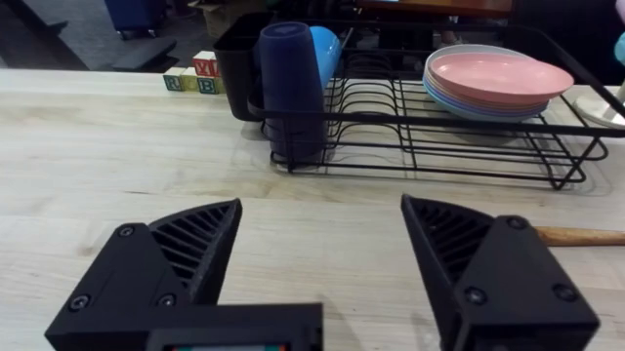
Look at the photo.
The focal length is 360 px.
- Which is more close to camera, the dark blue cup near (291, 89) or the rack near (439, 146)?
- The dark blue cup is nearer.
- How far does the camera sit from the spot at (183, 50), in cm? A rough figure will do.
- The spot at (183, 50) sits about 304 centimeters away.
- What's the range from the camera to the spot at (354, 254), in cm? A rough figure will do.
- 35 centimeters.
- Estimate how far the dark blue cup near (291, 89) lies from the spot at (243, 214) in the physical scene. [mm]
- roughly 145 millimeters
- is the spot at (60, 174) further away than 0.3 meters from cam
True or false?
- true
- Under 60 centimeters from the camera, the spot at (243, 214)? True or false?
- true
